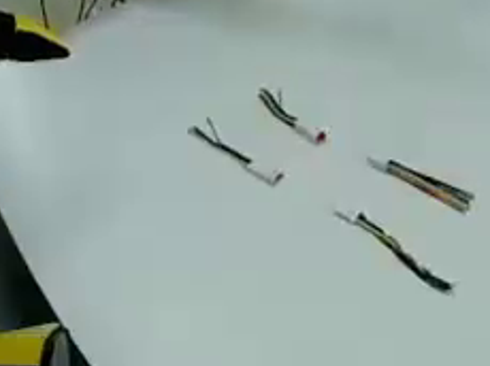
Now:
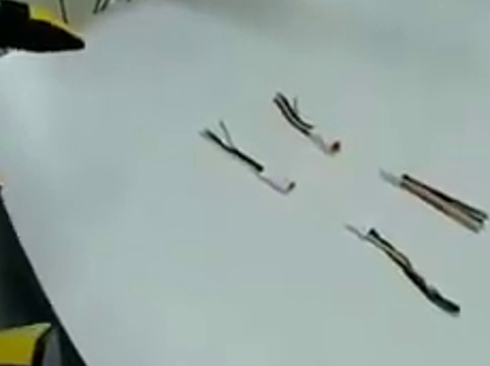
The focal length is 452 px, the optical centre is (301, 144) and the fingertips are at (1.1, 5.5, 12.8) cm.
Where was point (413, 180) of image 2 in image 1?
[399, 165]
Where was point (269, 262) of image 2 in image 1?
[261, 252]
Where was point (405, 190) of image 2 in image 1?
[392, 175]
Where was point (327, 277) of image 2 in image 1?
[318, 263]
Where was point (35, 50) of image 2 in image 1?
[22, 59]
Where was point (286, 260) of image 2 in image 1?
[277, 249]
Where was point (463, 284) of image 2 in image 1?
[454, 264]
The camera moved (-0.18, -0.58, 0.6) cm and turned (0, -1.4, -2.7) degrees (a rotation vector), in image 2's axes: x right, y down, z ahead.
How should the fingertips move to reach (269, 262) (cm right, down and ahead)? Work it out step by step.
Same point in image 1: (261, 252)
Lens distortion: too large to triangulate
Estimated depth: about 26.2 cm
Right of the camera: about -1.9 cm
Down from the camera: about 7.1 cm
Offset = (right, down, depth) - fingertips = (-1.9, 7.1, 26.2) - (1.1, 5.5, 12.8) = (-3.0, 1.6, 13.4) cm
Between the fingers? no
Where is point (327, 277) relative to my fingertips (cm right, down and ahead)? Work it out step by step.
Same point in image 1: (318, 263)
Lens distortion: too large to triangulate
Estimated depth: about 25.4 cm
Right of the camera: about 1.5 cm
Down from the camera: about 7.8 cm
Offset = (right, down, depth) - fingertips = (1.5, 7.8, 25.4) - (1.1, 5.5, 12.8) = (0.4, 2.3, 12.6) cm
Between the fingers? no
